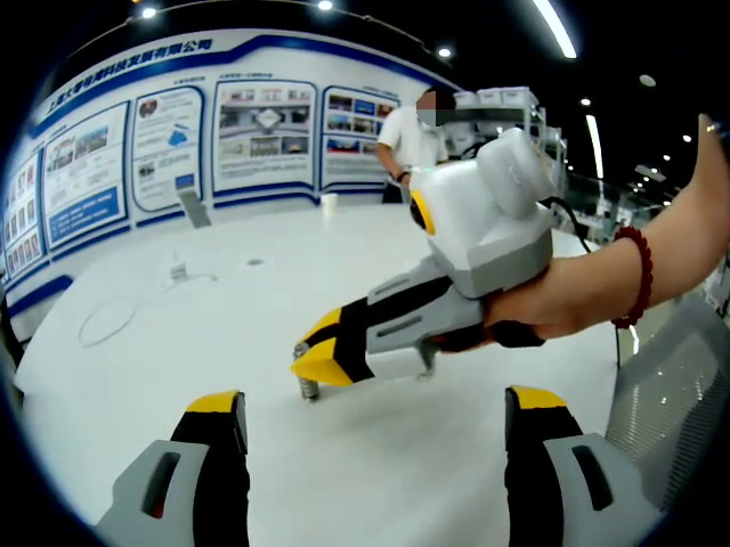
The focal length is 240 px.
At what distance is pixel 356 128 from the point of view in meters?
2.170

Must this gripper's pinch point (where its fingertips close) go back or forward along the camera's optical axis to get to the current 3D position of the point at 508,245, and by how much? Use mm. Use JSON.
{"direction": "back", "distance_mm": 19}

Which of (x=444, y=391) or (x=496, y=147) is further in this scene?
(x=444, y=391)

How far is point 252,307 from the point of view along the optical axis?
31.7 cm

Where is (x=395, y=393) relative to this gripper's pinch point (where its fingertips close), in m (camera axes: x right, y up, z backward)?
(0.018, -0.043, -0.082)

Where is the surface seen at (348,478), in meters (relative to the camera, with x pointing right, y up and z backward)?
(-0.015, -0.135, -0.123)

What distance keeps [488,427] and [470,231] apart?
16.5 centimetres

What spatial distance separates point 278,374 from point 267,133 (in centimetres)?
219.2

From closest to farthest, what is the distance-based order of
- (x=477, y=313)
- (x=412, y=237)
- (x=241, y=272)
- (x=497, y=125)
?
1. (x=477, y=313)
2. (x=241, y=272)
3. (x=412, y=237)
4. (x=497, y=125)

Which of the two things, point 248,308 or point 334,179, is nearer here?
point 248,308

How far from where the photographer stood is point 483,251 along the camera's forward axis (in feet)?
0.324

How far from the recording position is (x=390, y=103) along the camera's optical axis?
2.238 metres

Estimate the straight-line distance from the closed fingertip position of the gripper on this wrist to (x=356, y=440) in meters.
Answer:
0.075

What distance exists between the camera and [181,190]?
1458mm

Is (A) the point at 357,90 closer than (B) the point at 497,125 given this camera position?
Yes

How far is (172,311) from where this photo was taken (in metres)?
0.281

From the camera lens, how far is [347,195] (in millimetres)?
2451

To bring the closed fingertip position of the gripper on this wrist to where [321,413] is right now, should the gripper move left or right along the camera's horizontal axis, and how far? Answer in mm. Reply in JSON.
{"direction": "left", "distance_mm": 45}

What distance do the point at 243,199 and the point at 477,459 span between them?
2.258 m

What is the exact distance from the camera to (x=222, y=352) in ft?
0.741

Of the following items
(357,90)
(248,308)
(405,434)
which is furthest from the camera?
(357,90)

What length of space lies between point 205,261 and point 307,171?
191.1 centimetres

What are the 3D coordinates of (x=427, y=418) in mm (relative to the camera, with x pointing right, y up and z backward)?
(46, -115, -172)

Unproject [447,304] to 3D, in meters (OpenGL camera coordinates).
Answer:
(0.041, -0.014, -0.124)

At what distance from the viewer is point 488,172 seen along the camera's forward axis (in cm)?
8.8

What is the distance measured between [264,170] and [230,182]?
1.046ft

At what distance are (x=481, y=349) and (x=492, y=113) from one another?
8.706 ft
